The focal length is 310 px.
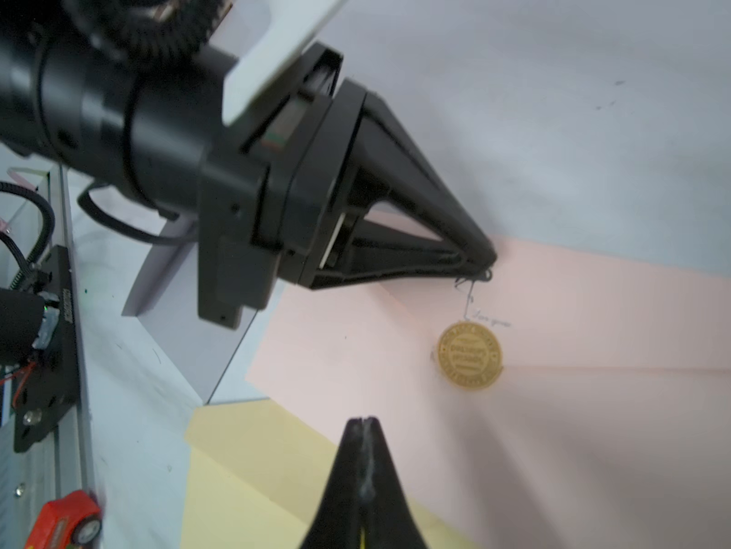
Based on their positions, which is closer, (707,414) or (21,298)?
(707,414)

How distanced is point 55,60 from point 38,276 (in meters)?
0.36

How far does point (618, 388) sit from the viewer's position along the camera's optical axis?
0.366 ft

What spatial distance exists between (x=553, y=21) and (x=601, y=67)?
0.04m

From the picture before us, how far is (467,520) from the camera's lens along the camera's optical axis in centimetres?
11.9

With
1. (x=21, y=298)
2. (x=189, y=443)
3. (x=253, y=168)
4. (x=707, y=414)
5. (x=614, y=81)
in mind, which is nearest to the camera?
(x=253, y=168)

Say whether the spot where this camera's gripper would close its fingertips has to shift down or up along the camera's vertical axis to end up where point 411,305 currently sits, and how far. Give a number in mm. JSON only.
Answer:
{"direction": "up", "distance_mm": 33}

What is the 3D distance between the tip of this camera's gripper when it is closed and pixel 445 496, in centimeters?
5.5

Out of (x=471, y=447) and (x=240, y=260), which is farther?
(x=471, y=447)

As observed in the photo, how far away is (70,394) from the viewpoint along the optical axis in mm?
248

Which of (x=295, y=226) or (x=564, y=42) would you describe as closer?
(x=295, y=226)

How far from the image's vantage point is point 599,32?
0.15 meters

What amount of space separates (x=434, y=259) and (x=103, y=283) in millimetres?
321

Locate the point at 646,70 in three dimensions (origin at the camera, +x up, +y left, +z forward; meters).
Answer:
(0.087, -0.128, 0.138)

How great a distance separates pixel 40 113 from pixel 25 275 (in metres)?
0.38

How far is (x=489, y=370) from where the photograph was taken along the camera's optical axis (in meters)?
0.13

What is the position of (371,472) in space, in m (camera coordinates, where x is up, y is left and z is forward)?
(-0.043, -0.001, 0.073)

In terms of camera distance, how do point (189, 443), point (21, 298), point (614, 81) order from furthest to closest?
1. point (21, 298)
2. point (189, 443)
3. point (614, 81)

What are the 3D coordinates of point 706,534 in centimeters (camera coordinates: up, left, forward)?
(-7.1, -10.0, 9.5)

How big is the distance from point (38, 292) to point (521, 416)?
43.5 cm

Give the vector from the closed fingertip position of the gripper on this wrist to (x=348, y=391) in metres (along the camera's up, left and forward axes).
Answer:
(-0.006, 0.008, 0.057)

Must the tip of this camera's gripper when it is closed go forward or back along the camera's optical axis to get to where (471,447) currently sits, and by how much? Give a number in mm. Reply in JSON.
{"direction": "forward", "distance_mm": 29}

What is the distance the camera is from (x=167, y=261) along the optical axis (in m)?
0.24

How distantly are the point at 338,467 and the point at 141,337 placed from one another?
0.23 m

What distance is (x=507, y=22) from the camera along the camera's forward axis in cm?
17.9

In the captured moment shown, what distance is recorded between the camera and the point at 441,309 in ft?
0.48

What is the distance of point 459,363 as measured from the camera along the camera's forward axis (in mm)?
136
